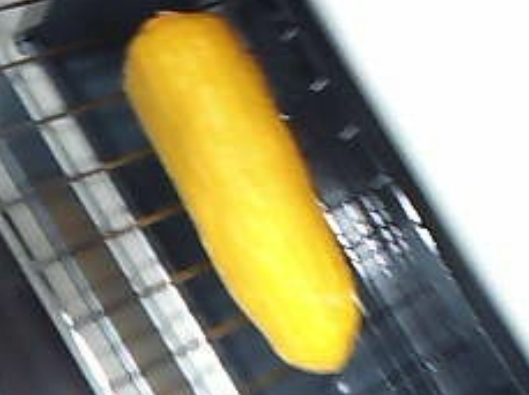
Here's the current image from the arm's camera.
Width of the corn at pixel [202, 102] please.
about 42 millimetres
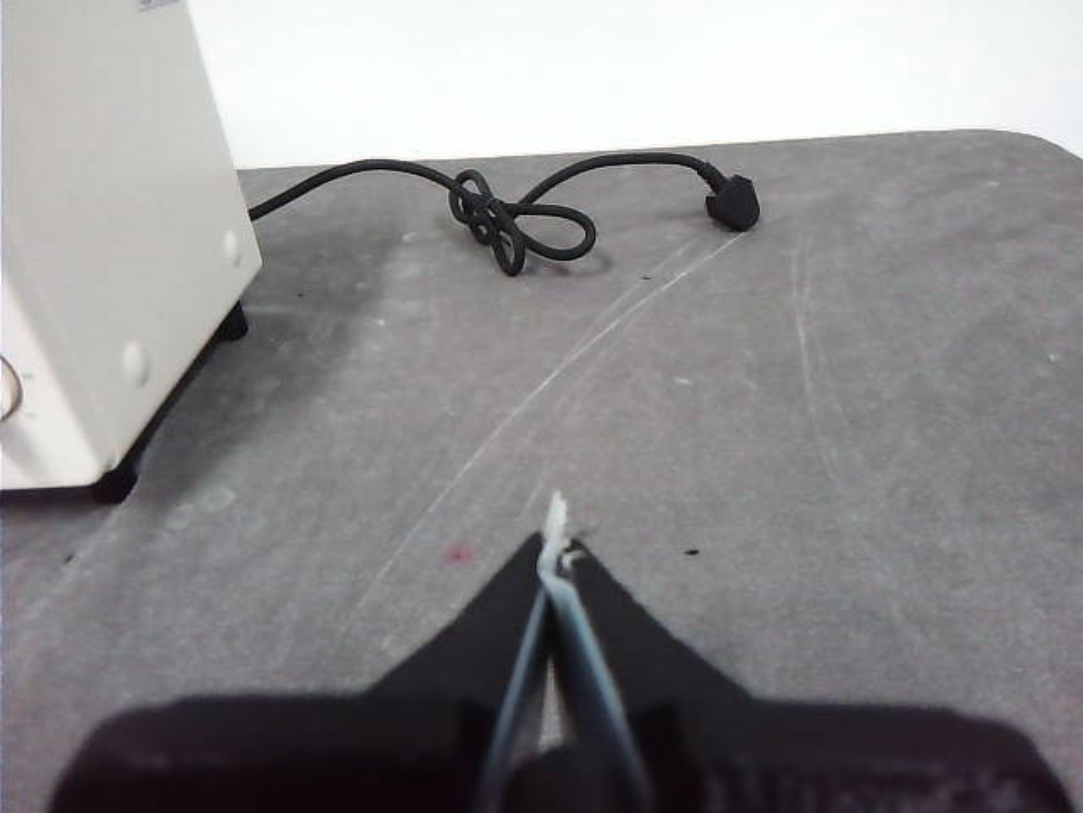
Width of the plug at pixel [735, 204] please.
about 31 millimetres
